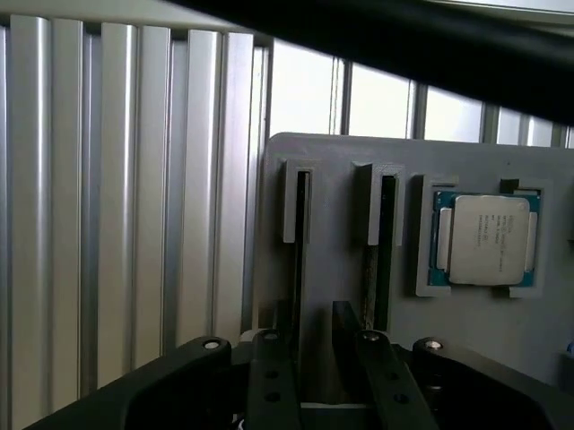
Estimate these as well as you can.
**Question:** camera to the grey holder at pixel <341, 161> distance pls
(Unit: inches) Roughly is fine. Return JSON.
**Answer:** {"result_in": 7}

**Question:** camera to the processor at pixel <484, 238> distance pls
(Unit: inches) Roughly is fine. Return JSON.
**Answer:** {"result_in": 6}

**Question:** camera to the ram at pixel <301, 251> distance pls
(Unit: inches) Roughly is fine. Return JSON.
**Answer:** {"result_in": 7}

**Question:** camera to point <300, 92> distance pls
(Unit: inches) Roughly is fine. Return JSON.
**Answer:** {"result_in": 7}

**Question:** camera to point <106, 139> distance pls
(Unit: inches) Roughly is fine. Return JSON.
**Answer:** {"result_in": 7}

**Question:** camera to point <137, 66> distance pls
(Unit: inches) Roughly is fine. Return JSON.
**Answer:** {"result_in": 7}

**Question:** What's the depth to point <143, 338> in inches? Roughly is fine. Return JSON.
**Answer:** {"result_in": 7}

